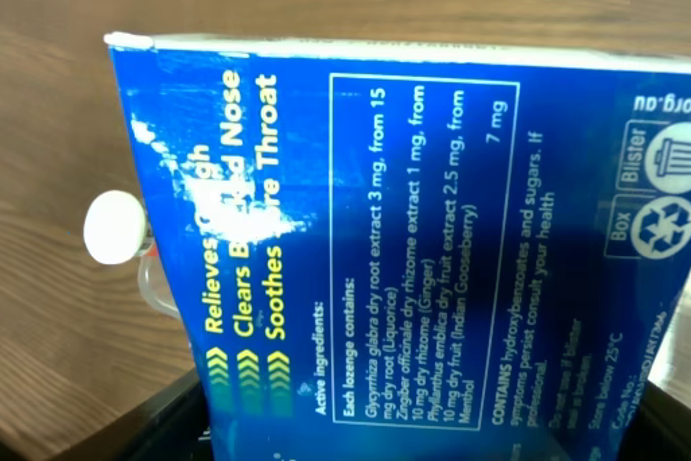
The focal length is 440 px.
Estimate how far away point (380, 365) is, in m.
0.067
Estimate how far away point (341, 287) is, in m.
0.063
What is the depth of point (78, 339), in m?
0.387
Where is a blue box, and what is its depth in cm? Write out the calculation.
Position in the image: (431, 204)
Opposite edges: (160, 246), (690, 265)
Span in pixels = √((690 − 160)² + (265 − 246)²) = 530 px
Real span ≈ 7.4 cm
Depth = focal length × real span / span in pixels = 440 × 7.4 / 530 = 6.1 cm
